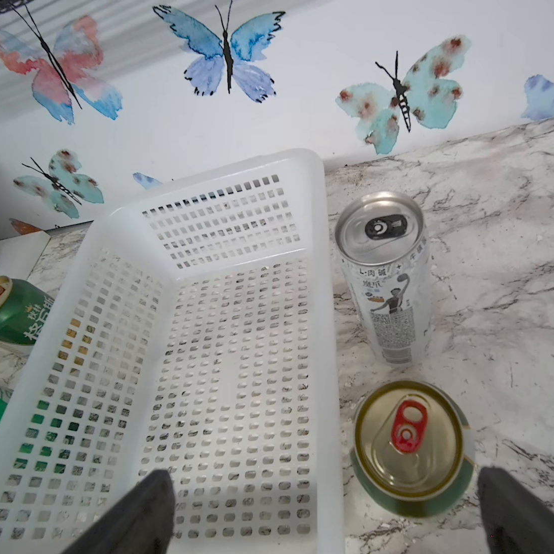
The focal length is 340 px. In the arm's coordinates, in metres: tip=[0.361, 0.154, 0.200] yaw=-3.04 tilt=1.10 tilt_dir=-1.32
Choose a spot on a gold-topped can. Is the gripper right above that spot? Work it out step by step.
Gold-topped can: pixel (414, 446)
Spot straight below the gripper: (390, 531)
Error right in the picture: about 0.026 m
Error up in the picture: about 0.028 m
Picture right, in the arm's axes = (cos(yaw), sin(yaw)) = (cos(-3.04), sin(-3.04)) = (-0.995, -0.101)
Picture up, in the arm's axes = (-sin(yaw), cos(yaw)) = (0.101, -0.995)
Move = error right * picture right + error up * picture up = 0.026 * (-0.995, -0.101) + 0.028 * (0.101, -0.995) = (-0.023, -0.030) m
Target = tip + move = (0.361, 0.154) + (-0.023, -0.030) = (0.338, 0.124) m
Length of the move = sqrt((-0.023)^2 + (-0.030)^2) = 0.038 m
Lined up (within 0.02 m)? 0.038 >= 0.02, so no
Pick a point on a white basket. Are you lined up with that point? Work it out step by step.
White basket: pixel (180, 371)
Spot straight below the gripper: (390, 531)
Error right in the picture: about -0.207 m
Error up in the picture: about 0.136 m
Picture right, in the arm's axes = (cos(yaw), sin(yaw)) = (cos(-3.04), sin(-3.04)) = (-0.995, -0.101)
Picture up, in the arm's axes = (-sin(yaw), cos(yaw)) = (0.101, -0.995)
Move = error right * picture right + error up * picture up = -0.207 * (-0.995, -0.101) + 0.136 * (0.101, -0.995) = (0.220, -0.114) m
Target = tip + move = (0.361, 0.154) + (0.220, -0.114) = (0.581, 0.040) m
Length of the move = sqrt(0.220^2 + (-0.114)^2) = 0.248 m
Lined up (within 0.02 m)? 0.248 >= 0.02, so no
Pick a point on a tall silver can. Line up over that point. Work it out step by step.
Tall silver can: pixel (380, 227)
Spot straight below the gripper: (390, 531)
Error right in the picture: about 0.025 m, after correcting for the viewing angle (in raw pixels, the point is left of the landing spot)
Error up in the picture: about 0.136 m
Picture right, in the arm's axes = (cos(yaw), sin(yaw)) = (cos(-3.04), sin(-3.04)) = (-0.995, -0.101)
Picture up, in the arm's axes = (-sin(yaw), cos(yaw)) = (0.101, -0.995)
Move = error right * picture right + error up * picture up = 0.025 * (-0.995, -0.101) + 0.136 * (0.101, -0.995) = (-0.011, -0.138) m
Target = tip + move = (0.361, 0.154) + (-0.011, -0.138) = (0.350, 0.016) m
Length of the move = sqrt((-0.011)^2 + (-0.138)^2) = 0.138 m
Already lined up (within 0.02 m)? 0.138 >= 0.02, so no
